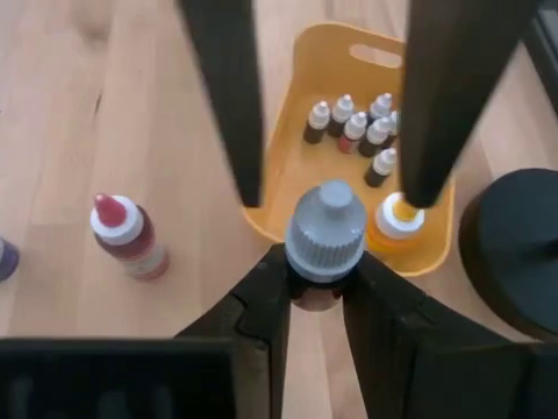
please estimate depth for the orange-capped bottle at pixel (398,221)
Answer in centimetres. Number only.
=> 23.1
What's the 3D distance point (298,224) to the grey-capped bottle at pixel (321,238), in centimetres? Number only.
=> 0.6
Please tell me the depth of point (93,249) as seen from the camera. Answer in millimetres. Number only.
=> 302
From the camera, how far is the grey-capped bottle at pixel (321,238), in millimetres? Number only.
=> 74
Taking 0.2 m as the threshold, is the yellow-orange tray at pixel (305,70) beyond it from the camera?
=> Yes
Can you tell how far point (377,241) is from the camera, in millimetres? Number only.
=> 251
